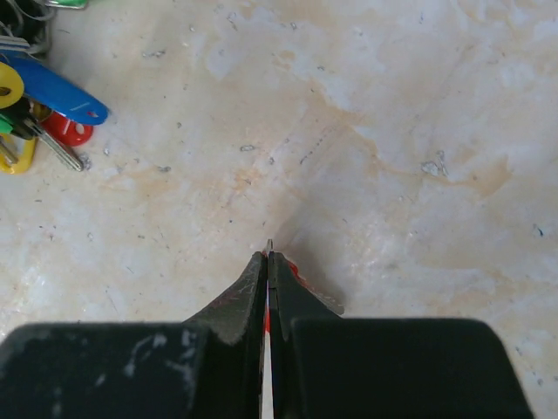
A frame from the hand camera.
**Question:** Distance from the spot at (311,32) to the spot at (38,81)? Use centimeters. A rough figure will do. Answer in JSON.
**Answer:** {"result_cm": 12}

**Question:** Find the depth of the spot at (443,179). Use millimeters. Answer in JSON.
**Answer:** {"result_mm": 157}

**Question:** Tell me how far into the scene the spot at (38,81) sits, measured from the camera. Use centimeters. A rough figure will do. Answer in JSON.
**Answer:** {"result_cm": 15}

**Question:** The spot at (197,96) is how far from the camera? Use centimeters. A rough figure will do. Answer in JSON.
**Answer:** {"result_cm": 16}

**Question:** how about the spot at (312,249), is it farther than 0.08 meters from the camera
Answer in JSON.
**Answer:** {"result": true}

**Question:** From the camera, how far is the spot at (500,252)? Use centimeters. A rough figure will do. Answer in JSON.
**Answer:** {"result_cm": 16}

